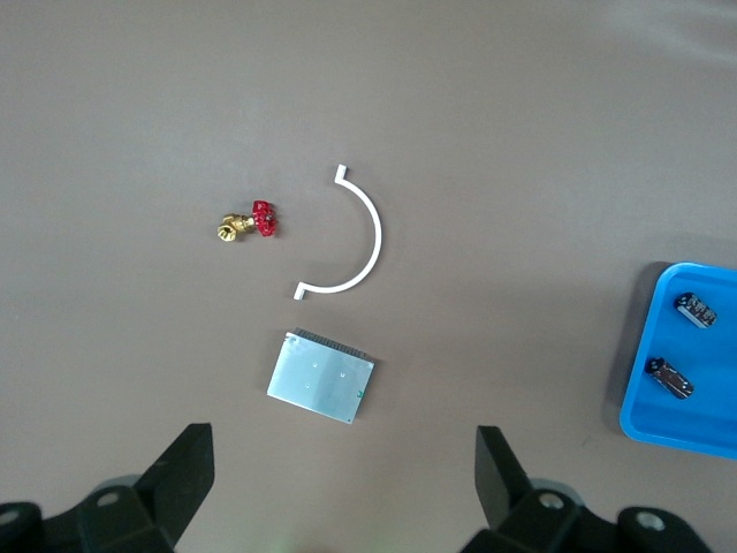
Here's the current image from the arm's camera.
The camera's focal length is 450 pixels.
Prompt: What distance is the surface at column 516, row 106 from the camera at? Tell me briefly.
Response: The surface at column 516, row 106 lies at roughly 0.612 m from the camera.

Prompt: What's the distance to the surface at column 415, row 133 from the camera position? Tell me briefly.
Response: The surface at column 415, row 133 sits 0.621 m from the camera.

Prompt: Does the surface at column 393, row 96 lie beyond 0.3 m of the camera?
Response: Yes.

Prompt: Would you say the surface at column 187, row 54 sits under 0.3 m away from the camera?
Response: No.

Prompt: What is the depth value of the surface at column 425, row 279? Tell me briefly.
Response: Measured from the camera, the surface at column 425, row 279 is 0.648 m away.

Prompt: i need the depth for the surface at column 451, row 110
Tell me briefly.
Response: From the lens, the surface at column 451, row 110 is about 0.615 m away.

